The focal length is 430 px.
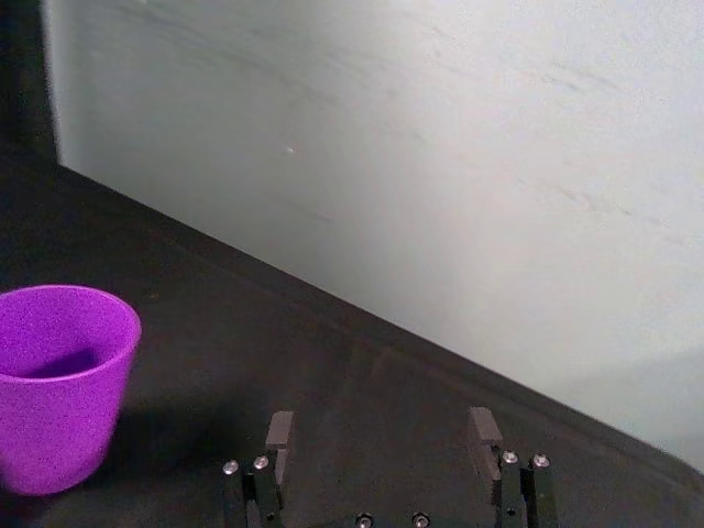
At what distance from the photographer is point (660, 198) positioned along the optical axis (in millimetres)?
576

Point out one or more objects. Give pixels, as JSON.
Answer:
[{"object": "cup", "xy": [61, 380]}]

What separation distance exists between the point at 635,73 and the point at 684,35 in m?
0.057

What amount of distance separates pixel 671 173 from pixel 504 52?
27.0cm

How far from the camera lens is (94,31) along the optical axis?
0.765 m

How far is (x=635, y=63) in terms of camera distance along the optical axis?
532 millimetres

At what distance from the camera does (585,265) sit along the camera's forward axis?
0.638 metres

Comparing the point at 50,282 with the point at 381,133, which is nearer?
the point at 50,282

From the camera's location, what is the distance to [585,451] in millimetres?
361

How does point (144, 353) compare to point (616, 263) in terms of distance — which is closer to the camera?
point (144, 353)

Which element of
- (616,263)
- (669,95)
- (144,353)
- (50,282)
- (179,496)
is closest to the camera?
(179,496)

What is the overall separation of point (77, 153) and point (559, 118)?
2.936 feet

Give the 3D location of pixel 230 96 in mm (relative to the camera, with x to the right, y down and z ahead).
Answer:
(-202, -281, 720)

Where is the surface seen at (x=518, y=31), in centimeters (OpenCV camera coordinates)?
(21.8, -30.4, 55.9)

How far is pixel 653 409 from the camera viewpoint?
687 millimetres

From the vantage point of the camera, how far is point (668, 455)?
0.380 meters

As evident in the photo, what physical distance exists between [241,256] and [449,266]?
1.240 ft

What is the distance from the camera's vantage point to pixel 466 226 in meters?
0.672
